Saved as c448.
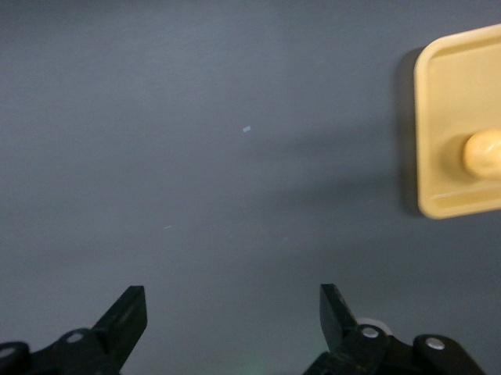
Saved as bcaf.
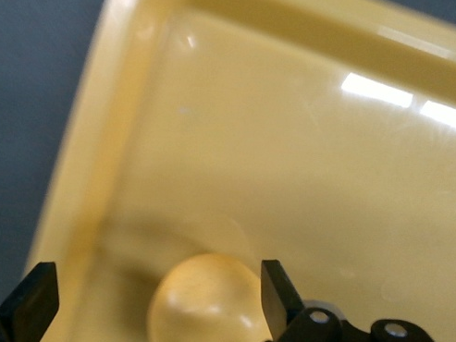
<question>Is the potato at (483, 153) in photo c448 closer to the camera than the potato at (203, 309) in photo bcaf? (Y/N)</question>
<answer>N</answer>
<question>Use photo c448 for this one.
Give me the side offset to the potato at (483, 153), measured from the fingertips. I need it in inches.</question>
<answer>right 13.1</answer>
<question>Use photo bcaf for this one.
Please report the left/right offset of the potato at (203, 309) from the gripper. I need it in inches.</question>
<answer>right 0.8</answer>
